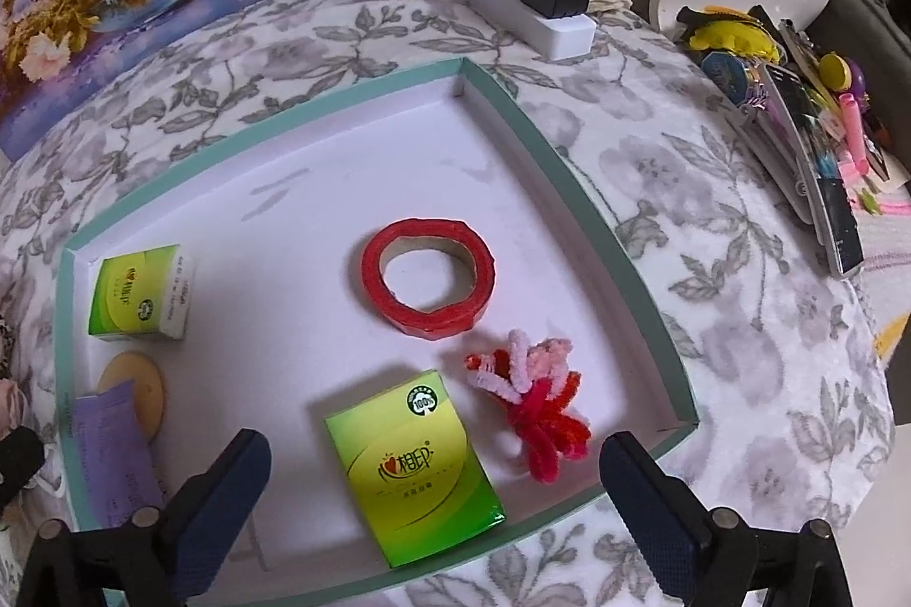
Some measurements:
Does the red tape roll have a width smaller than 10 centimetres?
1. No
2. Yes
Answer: 2. Yes
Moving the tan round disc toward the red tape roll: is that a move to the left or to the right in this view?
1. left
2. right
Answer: 2. right
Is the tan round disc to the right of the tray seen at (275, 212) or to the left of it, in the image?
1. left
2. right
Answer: 1. left
